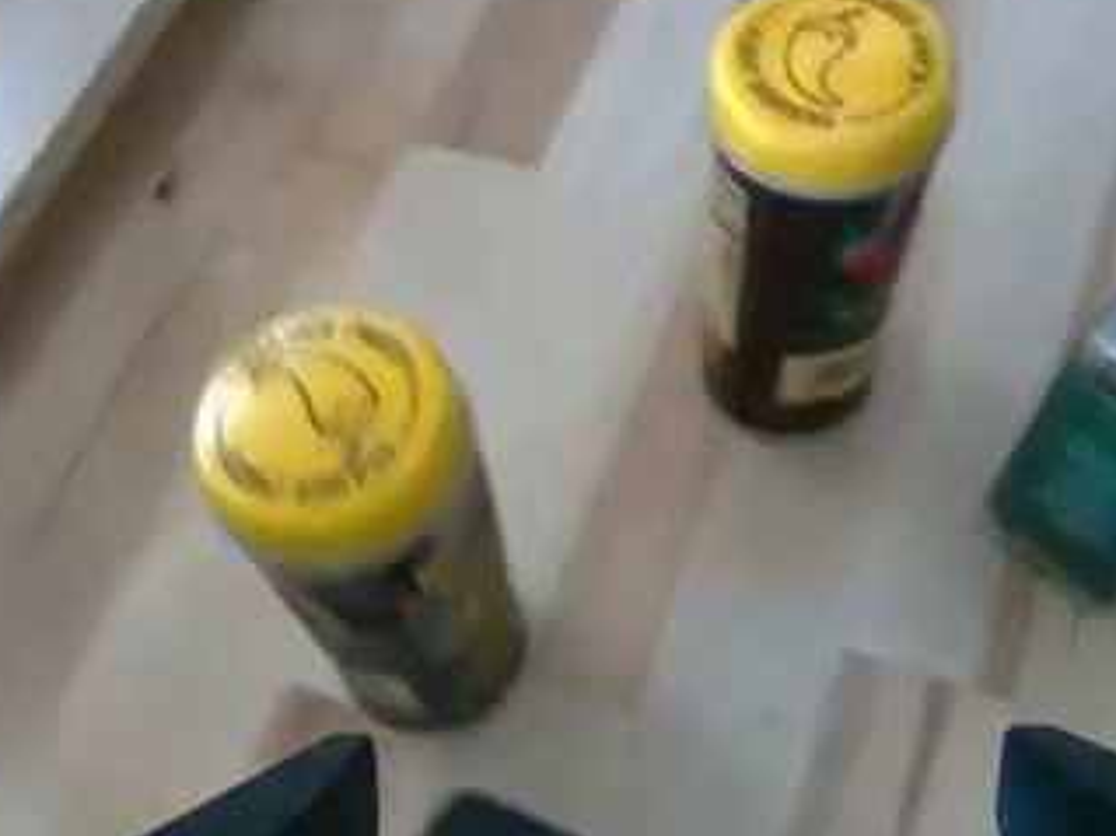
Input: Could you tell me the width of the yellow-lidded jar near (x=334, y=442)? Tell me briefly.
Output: Approximately 0.044 m.
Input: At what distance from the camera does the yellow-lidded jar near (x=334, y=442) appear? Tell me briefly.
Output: Roughly 0.191 m.
